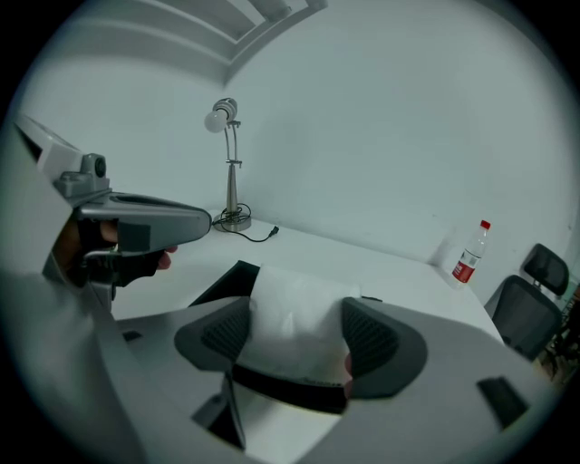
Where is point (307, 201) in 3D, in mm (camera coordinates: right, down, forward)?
(58, -109, 514)

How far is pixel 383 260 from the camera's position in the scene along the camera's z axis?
39.4cm

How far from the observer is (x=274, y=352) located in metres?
0.076

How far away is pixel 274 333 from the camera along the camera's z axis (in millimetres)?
80

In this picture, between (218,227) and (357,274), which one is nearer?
(357,274)

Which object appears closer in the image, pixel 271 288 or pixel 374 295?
pixel 271 288

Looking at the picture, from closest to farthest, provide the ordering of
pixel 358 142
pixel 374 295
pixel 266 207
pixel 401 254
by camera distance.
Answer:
1. pixel 374 295
2. pixel 358 142
3. pixel 401 254
4. pixel 266 207

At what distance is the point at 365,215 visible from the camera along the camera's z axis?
44.1cm

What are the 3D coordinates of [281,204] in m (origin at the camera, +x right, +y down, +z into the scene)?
(-0.046, -0.108, 0.564)

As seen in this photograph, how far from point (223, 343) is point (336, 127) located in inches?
21.85

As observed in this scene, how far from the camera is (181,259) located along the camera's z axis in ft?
0.987

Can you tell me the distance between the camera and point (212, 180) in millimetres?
661

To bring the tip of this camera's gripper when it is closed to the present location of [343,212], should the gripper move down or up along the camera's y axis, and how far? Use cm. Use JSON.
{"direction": "up", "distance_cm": 11.6}

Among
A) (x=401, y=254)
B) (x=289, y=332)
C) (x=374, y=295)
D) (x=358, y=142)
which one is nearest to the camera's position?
(x=289, y=332)

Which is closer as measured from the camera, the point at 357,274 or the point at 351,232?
the point at 357,274

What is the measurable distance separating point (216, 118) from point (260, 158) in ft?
1.088

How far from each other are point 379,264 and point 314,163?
402 mm

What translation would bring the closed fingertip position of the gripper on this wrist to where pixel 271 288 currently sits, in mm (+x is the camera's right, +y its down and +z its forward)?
(-9, -10, -11)

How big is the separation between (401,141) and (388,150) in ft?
0.184

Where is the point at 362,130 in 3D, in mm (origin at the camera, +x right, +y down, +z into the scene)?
(224, -324, 356)

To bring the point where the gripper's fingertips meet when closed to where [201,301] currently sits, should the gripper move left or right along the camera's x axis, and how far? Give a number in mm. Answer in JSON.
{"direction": "left", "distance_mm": 91}

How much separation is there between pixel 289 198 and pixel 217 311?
510 millimetres

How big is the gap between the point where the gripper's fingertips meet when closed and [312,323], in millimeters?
35

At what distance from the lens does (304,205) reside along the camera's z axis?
0.523 m

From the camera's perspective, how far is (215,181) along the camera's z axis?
676 millimetres

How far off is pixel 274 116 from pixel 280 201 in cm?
35.6

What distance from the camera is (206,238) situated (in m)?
0.412
